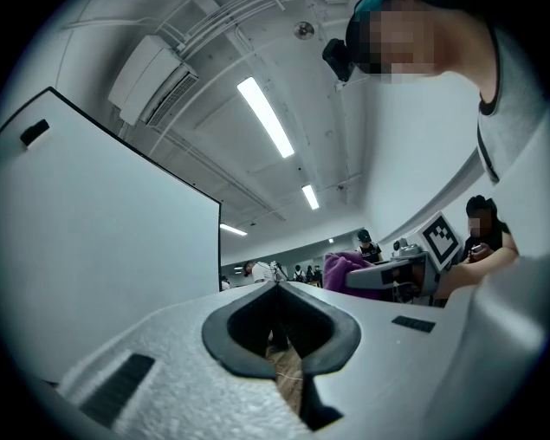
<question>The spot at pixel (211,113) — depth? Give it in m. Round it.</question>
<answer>1.56 m</answer>
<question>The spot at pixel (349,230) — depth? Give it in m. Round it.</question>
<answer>4.08 m</answer>
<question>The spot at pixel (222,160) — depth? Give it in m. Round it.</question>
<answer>2.42 m</answer>
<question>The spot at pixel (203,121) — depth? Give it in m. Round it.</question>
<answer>1.64 m</answer>
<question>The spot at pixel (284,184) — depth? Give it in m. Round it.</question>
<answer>3.45 m</answer>
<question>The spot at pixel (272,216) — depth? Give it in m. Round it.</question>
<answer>4.98 m</answer>
